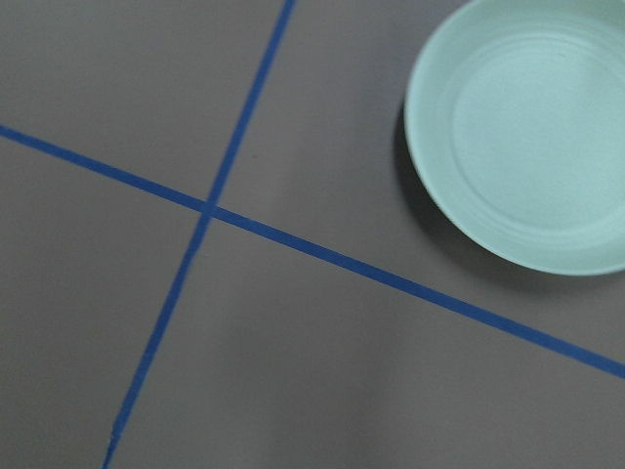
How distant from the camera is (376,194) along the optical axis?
378 millimetres

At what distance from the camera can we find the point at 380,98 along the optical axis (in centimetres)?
38.3

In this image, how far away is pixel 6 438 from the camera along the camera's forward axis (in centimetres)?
38.2

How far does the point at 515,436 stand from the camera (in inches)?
13.83

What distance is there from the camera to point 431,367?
1.188 feet

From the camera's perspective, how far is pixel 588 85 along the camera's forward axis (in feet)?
1.201

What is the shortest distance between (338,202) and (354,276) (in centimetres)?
6.3

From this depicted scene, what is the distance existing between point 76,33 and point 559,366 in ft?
1.677

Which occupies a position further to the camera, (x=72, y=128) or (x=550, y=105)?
(x=72, y=128)

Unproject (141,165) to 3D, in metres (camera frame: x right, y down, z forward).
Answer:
(-0.152, -0.060, 0.400)

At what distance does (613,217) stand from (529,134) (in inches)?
3.59

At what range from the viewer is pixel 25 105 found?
41.6 centimetres

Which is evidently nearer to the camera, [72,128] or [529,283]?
[529,283]

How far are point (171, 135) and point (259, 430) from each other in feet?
0.864

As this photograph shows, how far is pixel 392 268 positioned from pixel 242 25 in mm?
254

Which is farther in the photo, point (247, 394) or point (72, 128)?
point (72, 128)

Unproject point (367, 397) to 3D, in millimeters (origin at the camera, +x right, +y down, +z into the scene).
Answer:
(44, 133, 364)

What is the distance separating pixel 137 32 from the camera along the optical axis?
415mm

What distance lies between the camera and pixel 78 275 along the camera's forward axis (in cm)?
39.2

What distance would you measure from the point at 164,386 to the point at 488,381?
26.5 cm

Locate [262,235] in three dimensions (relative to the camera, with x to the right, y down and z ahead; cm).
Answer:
(-4.3, 0.3, 38.5)
